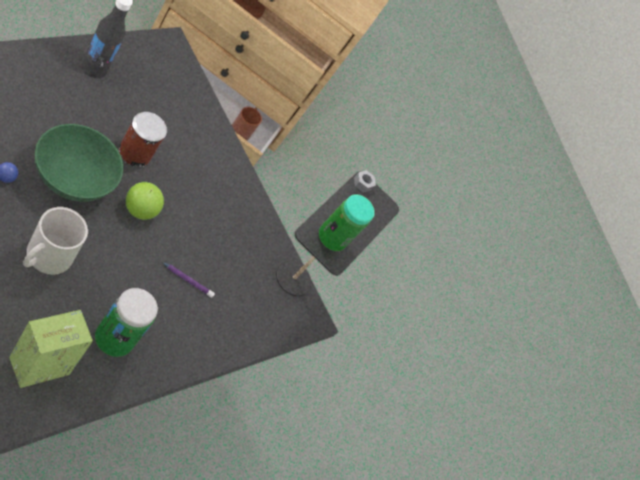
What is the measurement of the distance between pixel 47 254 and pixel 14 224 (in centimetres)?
12.8

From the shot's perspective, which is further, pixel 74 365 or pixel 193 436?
pixel 193 436

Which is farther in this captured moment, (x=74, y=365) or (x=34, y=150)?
(x=34, y=150)

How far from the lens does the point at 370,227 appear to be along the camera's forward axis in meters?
1.936

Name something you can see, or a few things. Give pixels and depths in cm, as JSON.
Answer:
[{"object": "nut", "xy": [368, 180], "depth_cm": 198.9}, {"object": "pen", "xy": [189, 279], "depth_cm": 197.3}]

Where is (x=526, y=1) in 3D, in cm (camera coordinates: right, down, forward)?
(88.9, -102.7, 405.4)

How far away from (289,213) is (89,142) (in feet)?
3.613

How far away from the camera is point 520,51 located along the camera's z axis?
4.093m

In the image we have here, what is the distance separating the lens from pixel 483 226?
11.235 feet

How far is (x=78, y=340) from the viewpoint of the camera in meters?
1.629

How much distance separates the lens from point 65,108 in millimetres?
2054

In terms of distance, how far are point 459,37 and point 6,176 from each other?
250.2cm

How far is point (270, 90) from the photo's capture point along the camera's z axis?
2.935 metres

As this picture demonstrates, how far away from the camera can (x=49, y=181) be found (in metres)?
1.869

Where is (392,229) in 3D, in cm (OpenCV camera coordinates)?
(24.6, -3.6, 320.1)

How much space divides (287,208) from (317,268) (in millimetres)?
224

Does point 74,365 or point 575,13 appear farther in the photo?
point 575,13

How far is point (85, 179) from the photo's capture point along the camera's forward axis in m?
1.983
